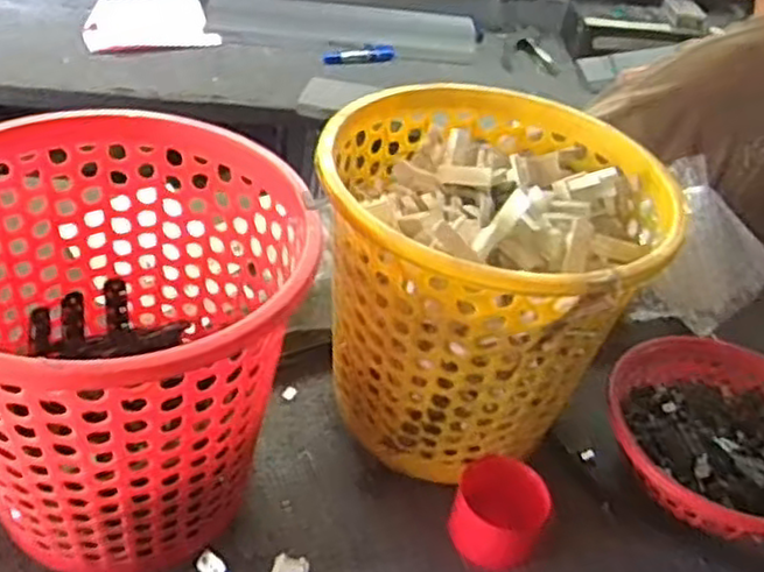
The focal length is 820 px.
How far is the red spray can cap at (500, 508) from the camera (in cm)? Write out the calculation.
Edge pixels: (497, 456), (497, 571)
Physical span ≈ 8.7 cm
Span in pixels = 571 - 456 = 115 px
Distance from the camera = focal length · physical span / span in pixels = 820 · 8.7 / 115 = 62.0 cm
